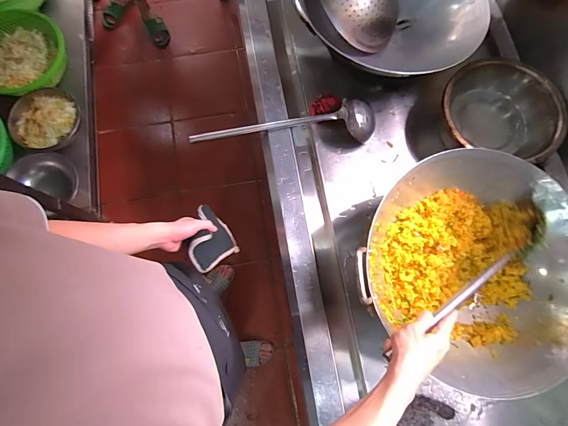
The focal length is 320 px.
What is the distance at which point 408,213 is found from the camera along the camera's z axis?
75.8cm

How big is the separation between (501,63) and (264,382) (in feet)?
5.033

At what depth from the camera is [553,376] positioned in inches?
25.18

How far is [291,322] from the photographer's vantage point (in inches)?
63.80

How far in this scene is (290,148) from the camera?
83.8cm

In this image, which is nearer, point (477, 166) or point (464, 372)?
point (464, 372)

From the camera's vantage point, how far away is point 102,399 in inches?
10.33

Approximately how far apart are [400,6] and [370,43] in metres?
0.226

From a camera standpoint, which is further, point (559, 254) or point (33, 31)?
point (33, 31)

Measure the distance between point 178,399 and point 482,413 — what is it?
2.443 feet

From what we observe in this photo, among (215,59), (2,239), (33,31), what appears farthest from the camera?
(215,59)

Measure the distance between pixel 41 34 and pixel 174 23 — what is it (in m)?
0.656

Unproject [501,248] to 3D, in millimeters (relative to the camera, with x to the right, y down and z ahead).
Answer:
(505, 82, 762)

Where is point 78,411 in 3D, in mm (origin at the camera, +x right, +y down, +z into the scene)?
(-153, 147, 236)

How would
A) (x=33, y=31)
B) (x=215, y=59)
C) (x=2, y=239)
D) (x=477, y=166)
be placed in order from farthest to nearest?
1. (x=215, y=59)
2. (x=33, y=31)
3. (x=477, y=166)
4. (x=2, y=239)

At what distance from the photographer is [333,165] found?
34.51 inches

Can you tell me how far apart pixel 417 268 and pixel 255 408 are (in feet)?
3.838

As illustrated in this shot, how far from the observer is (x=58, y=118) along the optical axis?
1346mm

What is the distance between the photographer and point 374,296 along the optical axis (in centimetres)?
65.3

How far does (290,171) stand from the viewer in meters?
0.826

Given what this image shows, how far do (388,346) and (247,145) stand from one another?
4.413ft

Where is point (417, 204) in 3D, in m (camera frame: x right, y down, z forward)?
(0.317, -0.020, 0.774)

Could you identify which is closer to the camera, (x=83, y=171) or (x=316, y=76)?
(x=316, y=76)
